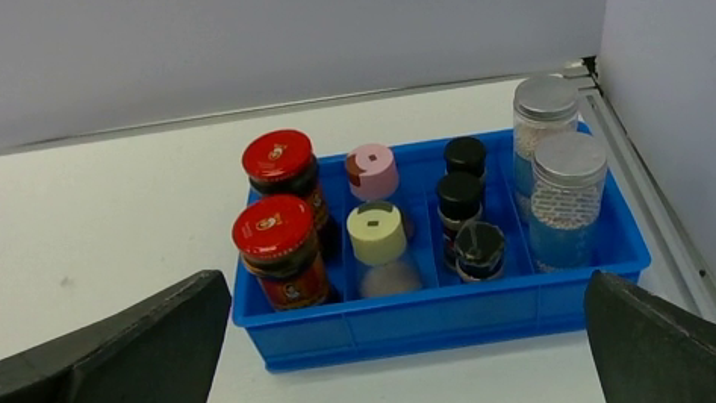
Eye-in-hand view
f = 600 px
[request] Relative to my gripper, is the blue tray located at x=445, y=314 on the left or the right? Answer in a sentence.
[reply] Aligning the TCP with the blue tray located at x=445, y=314 requires a shift to the right.
[request] If I wanted my jaws lined up with the red-lidded jar located at x=274, y=237, how far would I slide sideways? Measure in inches. Answer in a sentence.
[reply] In the left-right direction, the red-lidded jar located at x=274, y=237 is displaced from the claw by 3.9 in left.
[request] How far would my fingertips travel in a straight line to get to the silver-lidded jar located at x=547, y=100? Measure in inches. Reply in plain English.
[reply] Straight-line range from the fingertips to the silver-lidded jar located at x=547, y=100: 16.0 in.
